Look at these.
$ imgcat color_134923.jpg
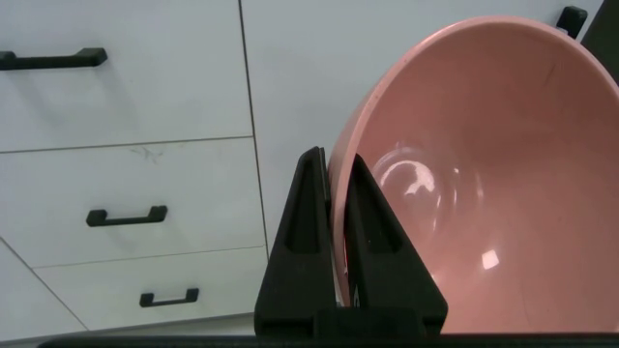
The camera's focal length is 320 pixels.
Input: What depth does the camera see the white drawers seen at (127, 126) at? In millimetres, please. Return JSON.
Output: {"answer_mm": 361}
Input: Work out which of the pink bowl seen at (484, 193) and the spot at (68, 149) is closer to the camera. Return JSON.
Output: {"answer": "pink bowl seen at (484, 193)"}
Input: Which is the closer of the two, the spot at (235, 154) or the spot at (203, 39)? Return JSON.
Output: {"answer": "spot at (203, 39)"}
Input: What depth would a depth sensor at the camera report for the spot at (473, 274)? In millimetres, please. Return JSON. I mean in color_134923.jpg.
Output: {"answer_mm": 178}
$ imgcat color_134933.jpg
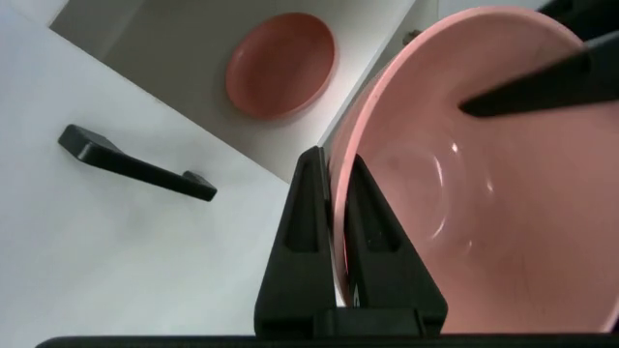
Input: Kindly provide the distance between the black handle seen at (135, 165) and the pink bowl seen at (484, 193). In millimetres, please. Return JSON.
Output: {"answer_mm": 202}
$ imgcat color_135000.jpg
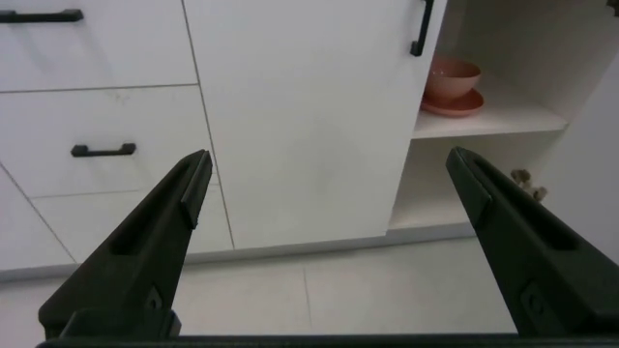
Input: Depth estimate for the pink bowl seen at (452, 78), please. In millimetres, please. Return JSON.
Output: {"answer_mm": 685}
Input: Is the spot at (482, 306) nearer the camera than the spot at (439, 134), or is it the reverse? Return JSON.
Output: {"answer": "spot at (439, 134)"}
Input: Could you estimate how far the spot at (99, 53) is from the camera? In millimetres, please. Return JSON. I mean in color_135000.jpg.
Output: {"answer_mm": 466}
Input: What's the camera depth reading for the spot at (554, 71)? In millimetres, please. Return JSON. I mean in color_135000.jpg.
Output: {"answer_mm": 713}
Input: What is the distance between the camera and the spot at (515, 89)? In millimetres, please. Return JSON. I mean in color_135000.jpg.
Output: {"answer_mm": 818}
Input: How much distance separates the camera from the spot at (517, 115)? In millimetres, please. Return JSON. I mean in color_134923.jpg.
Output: {"answer_mm": 159}
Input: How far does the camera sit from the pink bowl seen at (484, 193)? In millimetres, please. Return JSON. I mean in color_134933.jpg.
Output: {"answer_mm": 185}
